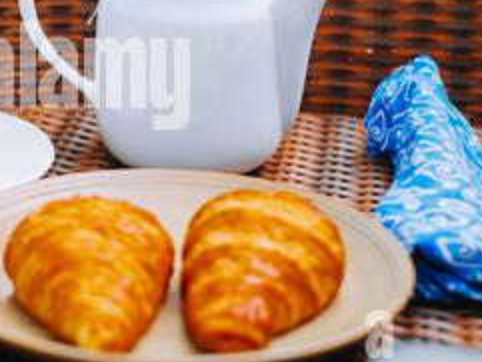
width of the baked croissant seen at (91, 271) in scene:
7.5 centimeters
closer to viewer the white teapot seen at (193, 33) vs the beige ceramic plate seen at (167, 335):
The beige ceramic plate
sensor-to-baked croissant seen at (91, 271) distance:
89.2 centimeters
